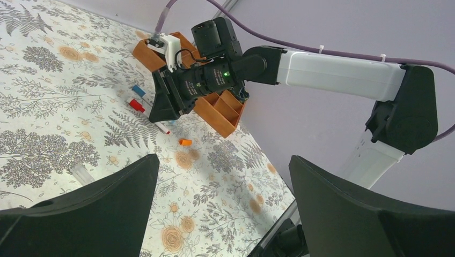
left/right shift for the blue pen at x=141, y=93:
Left 19.9 centimeters
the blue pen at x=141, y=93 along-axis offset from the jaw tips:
32.4 centimeters
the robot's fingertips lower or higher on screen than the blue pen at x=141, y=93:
Lower
